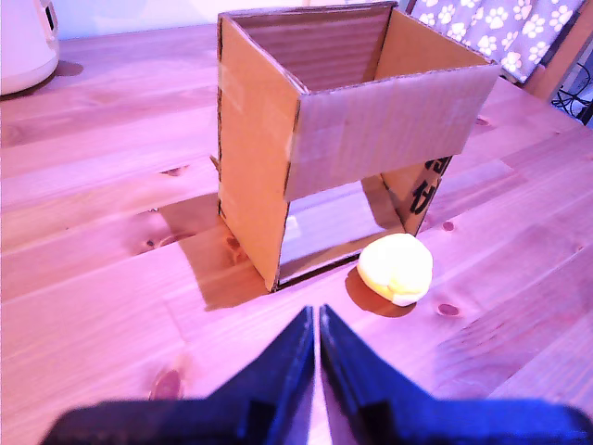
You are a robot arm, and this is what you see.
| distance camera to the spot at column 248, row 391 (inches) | 3 |
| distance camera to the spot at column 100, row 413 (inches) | 2 |
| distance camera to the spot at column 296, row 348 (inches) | 4 |
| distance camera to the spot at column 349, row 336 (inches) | 4 |
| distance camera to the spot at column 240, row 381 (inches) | 3 |
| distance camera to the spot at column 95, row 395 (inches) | 11 |
